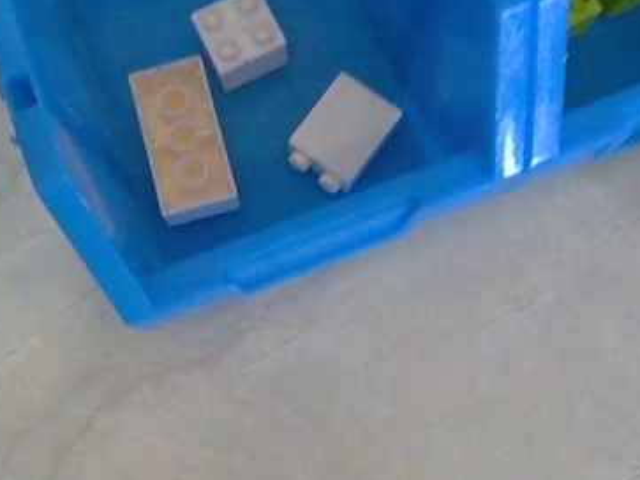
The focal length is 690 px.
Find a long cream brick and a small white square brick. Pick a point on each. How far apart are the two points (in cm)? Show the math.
Long cream brick: pixel (182, 138), depth ≈ 28.7 cm
Small white square brick: pixel (240, 36), depth ≈ 29.4 cm
Offset across the image ≈ 5.1 cm
Depth offset = 29.4 - 28.7 = 0.7 cm
Distance = √(offset across the image² + depth offset²) = √(5.1² + 0.7²) = 5.1 cm
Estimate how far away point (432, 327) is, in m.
0.292
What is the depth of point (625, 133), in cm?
24.7
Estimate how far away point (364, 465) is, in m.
0.285
